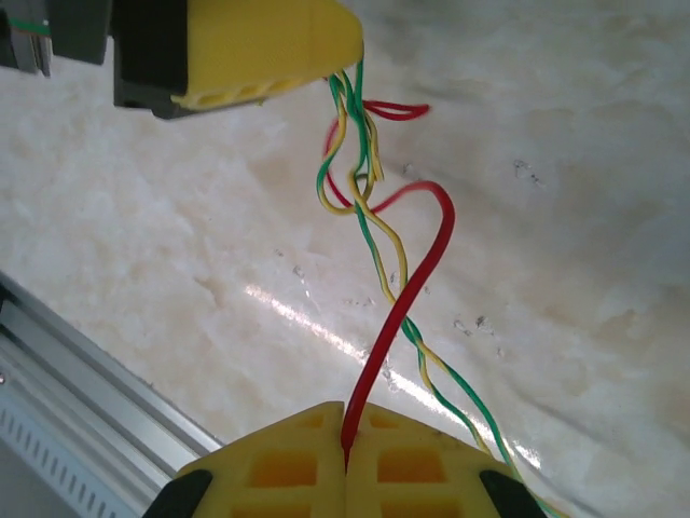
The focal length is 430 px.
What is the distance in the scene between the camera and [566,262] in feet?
0.61

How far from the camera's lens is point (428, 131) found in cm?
20.3

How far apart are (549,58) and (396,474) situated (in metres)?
0.18

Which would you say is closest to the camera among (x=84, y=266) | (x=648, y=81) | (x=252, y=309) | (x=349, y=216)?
(x=648, y=81)

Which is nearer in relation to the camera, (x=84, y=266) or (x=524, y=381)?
(x=524, y=381)

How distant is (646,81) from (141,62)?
0.19 m

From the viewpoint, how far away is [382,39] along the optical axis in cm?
20.8

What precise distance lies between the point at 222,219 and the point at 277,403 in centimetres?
11.2

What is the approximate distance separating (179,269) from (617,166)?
0.24m

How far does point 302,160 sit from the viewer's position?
229mm

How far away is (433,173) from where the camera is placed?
0.20 metres

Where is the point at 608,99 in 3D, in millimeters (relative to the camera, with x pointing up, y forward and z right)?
(68, 175, 110)

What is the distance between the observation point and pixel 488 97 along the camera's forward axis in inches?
7.56

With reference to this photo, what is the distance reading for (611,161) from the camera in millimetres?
176

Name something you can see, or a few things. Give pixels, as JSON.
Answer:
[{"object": "red cable", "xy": [415, 281]}]

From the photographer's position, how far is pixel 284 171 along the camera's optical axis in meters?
0.23

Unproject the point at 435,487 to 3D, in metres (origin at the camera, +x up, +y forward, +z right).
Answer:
(-0.032, 0.060, 0.013)
